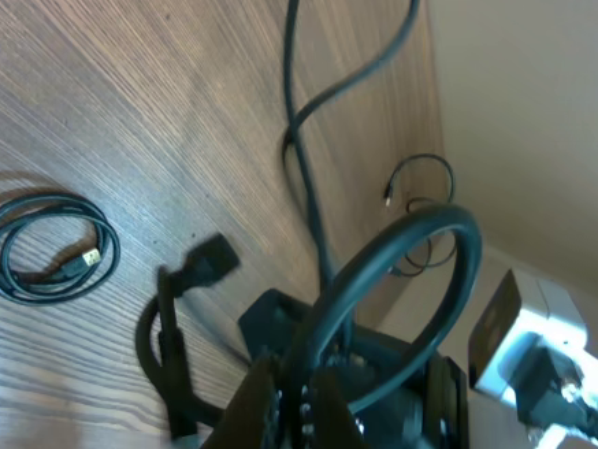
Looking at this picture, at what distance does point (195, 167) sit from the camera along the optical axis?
0.42 meters

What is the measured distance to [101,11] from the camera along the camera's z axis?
297mm

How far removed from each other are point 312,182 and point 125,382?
319mm

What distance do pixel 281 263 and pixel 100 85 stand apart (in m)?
0.34

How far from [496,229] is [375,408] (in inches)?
35.22

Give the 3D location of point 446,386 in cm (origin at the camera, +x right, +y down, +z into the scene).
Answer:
(6.5, 7.2, 19.7)

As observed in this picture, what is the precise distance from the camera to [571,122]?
24.26 inches

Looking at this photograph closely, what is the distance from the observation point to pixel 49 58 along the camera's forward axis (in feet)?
0.94

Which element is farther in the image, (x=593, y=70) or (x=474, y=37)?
(x=474, y=37)

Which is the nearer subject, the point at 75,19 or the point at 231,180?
the point at 75,19

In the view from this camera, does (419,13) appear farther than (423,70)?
No

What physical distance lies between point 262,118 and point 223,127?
0.05 metres

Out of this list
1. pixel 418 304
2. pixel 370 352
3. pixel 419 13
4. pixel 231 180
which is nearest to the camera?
pixel 370 352

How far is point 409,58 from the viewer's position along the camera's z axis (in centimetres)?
61.4

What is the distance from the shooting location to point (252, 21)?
393mm

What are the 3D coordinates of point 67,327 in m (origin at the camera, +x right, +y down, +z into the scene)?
(-0.207, 0.093, 0.393)

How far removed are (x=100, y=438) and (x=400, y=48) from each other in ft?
1.96

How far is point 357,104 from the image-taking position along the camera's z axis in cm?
57.2

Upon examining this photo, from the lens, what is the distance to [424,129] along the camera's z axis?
2.443 ft

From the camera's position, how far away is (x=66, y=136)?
0.32 metres

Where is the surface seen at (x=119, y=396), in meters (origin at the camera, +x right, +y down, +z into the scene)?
(-0.197, 0.188, 0.483)

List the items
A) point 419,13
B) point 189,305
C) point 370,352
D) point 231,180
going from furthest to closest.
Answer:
1. point 419,13
2. point 189,305
3. point 231,180
4. point 370,352

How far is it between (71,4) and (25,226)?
15.9cm
